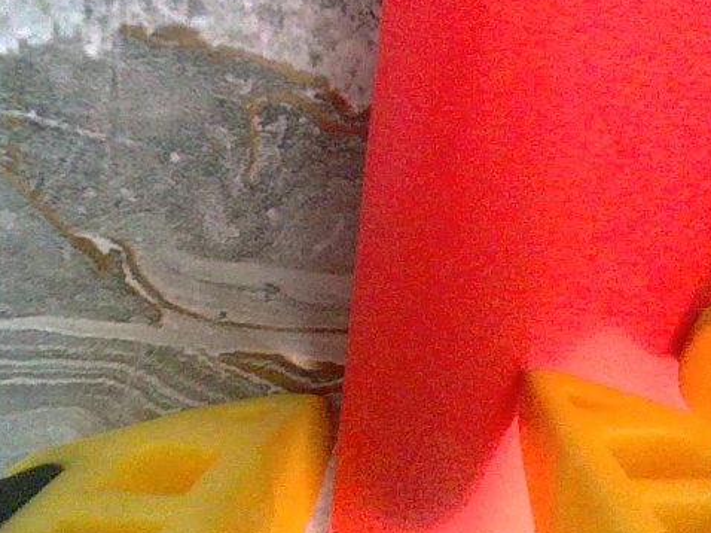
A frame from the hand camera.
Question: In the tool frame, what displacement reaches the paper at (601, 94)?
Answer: right by 2.6 cm, up by 4.9 cm, forward by 0.7 cm

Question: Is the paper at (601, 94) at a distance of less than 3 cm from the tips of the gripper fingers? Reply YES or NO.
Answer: NO

